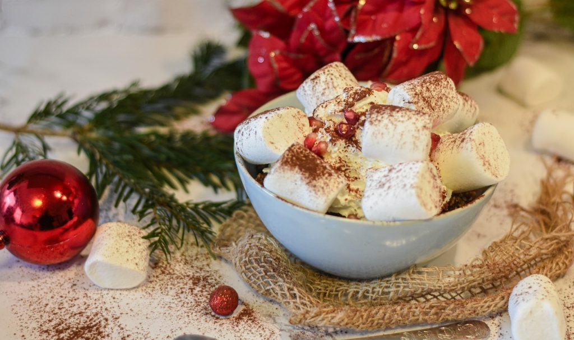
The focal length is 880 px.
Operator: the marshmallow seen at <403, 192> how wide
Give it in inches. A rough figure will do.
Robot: 1
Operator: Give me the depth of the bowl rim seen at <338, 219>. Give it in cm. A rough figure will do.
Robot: 38
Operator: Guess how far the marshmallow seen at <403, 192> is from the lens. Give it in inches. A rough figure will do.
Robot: 15
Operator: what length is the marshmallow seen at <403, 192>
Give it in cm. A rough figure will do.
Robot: 4
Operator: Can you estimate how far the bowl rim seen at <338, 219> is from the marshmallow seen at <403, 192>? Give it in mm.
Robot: 32
